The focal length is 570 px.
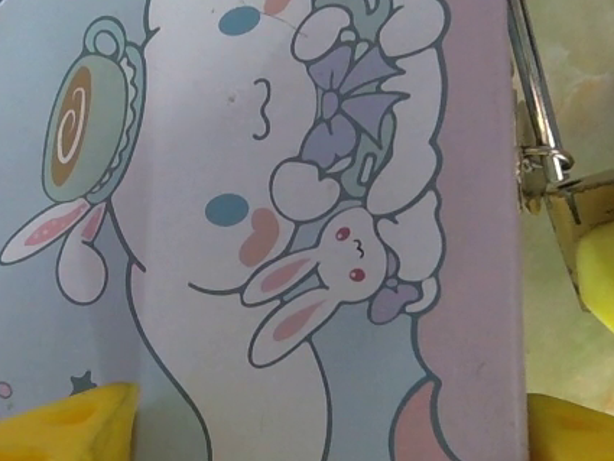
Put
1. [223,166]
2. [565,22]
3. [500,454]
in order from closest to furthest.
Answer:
[500,454], [223,166], [565,22]

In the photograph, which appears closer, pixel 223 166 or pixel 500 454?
pixel 500 454

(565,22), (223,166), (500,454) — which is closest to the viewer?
(500,454)

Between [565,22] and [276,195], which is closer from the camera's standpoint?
[276,195]

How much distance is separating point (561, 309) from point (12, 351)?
0.385 ft

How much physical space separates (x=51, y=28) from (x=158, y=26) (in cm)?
2.7

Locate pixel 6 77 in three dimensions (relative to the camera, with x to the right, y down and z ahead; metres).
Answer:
(-0.061, -0.031, 0.115)

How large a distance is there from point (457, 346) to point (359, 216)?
2.2cm

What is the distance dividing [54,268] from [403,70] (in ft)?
0.226

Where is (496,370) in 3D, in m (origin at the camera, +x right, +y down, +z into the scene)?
(0.023, 0.017, 0.070)

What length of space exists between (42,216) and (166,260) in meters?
0.030

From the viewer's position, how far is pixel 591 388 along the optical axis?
0.129 metres

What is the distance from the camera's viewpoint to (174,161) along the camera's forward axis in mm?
94

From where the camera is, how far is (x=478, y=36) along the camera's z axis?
7.8 centimetres

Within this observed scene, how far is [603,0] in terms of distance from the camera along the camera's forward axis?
142 mm

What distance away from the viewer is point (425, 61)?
8.0 centimetres

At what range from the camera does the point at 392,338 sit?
0.248ft

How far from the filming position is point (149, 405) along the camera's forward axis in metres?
0.088

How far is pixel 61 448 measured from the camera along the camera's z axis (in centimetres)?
7.3

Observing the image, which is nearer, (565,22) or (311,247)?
(311,247)

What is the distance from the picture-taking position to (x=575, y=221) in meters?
0.097

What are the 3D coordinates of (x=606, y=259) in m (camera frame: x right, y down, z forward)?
(0.047, 0.005, 0.089)

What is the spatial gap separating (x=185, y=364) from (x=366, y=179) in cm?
3.9
